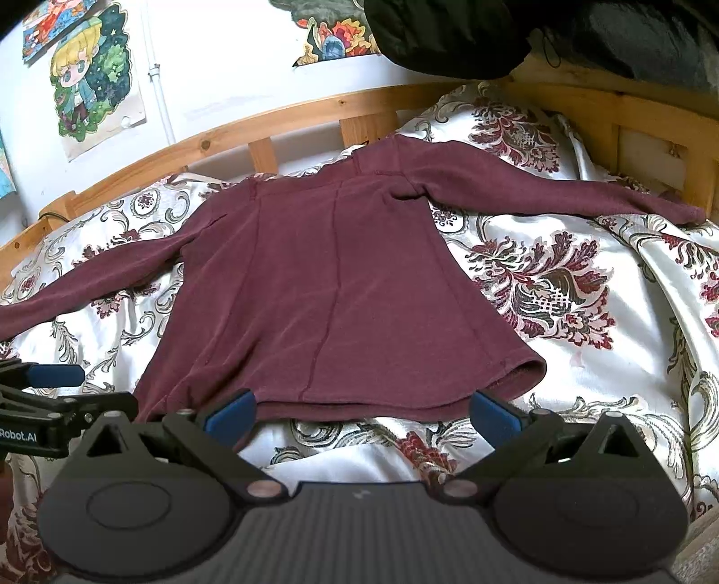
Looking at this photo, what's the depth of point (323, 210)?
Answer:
43.1cm
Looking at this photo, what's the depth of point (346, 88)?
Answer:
58.8cm
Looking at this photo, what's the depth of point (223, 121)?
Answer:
57.6cm
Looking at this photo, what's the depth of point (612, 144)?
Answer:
35.2cm
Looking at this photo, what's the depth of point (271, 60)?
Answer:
52.4cm
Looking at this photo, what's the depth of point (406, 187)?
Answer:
42.1cm
